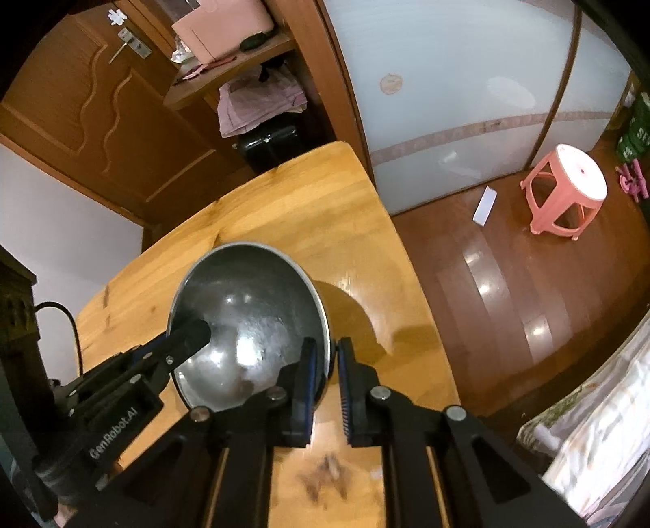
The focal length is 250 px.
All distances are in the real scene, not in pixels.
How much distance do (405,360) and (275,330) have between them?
0.09m

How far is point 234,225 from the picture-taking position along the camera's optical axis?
0.24m

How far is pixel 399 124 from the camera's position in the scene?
48.2 centimetres

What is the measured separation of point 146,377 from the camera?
0.289 feet

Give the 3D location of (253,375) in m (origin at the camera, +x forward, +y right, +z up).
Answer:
(0.149, -0.047, -0.062)

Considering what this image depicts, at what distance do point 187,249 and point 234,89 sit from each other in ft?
2.42

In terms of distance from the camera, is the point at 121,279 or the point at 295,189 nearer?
the point at 295,189

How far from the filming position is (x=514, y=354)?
659 mm

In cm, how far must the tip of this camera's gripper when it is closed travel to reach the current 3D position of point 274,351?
3.8

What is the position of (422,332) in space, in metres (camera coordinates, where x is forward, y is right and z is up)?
(0.164, 0.068, -0.037)

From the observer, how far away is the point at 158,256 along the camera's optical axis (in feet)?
0.88

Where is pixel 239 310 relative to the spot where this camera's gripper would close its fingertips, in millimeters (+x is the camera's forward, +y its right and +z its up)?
(21, -56, 17)

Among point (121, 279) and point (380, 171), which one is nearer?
point (121, 279)

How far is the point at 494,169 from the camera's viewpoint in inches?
29.32

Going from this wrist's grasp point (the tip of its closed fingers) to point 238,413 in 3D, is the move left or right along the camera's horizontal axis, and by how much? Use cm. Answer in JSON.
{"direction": "left", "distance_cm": 2.9}

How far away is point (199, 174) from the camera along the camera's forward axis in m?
1.12

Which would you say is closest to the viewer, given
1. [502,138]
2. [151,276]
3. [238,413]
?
[238,413]

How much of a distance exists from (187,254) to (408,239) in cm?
78.1

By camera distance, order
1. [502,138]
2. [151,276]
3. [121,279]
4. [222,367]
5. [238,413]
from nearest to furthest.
1. [238,413]
2. [222,367]
3. [151,276]
4. [121,279]
5. [502,138]

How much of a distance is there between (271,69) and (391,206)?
657 mm

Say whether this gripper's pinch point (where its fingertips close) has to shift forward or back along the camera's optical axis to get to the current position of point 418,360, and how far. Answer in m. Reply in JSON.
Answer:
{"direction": "forward", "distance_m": 0.031}

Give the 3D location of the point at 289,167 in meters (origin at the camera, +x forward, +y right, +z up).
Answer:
(0.237, -0.038, 0.117)

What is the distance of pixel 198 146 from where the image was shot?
3.163 feet

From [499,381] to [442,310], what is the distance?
0.34 meters

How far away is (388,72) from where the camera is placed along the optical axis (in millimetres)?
342

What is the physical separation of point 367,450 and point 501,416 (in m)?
0.83
